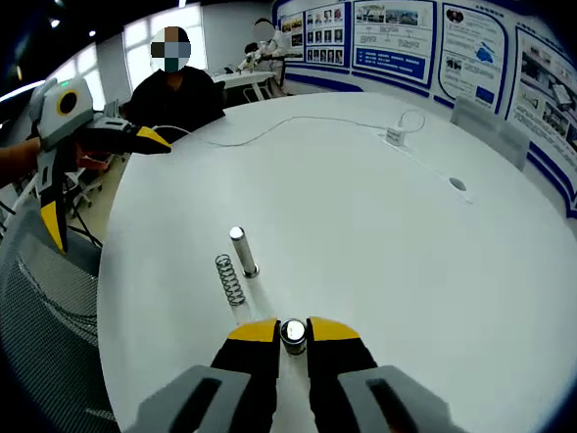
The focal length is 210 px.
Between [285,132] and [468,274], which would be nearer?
[468,274]

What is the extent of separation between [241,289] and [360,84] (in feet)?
9.484

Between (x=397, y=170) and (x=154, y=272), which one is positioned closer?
(x=154, y=272)

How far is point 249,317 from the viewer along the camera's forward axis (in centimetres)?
16.0

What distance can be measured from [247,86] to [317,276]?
237.7 cm

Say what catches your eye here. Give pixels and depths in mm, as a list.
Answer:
- held pin [293, 333]: 102 mm

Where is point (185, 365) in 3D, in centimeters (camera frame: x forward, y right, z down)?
(12.4, -8.8, 12.4)

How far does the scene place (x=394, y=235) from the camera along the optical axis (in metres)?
0.217

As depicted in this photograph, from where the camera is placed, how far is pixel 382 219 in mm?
235

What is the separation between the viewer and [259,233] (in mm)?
228

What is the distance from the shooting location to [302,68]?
308.7 centimetres

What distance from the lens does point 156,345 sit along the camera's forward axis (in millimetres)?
134

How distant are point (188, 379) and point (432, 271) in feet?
0.750

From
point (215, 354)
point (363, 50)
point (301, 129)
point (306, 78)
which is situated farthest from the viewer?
point (306, 78)

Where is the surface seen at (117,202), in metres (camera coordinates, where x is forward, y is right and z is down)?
(0.299, -0.334, -0.030)

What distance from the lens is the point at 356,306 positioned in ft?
0.532

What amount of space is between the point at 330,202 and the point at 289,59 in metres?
4.345

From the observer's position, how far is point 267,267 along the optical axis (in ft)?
0.643
